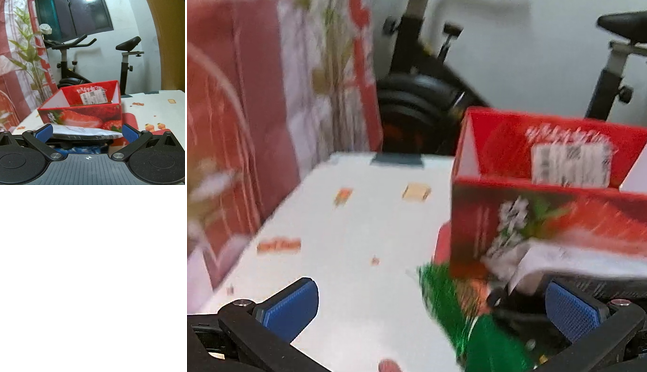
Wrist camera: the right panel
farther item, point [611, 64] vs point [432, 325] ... Point [611, 64]
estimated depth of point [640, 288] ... 22.4 centimeters
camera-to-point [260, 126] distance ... 44.8 centimeters
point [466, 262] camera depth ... 36.1 centimeters
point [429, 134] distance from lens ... 99.6 centimeters
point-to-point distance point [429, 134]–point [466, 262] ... 67.4 centimeters
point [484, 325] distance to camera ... 25.1 centimeters
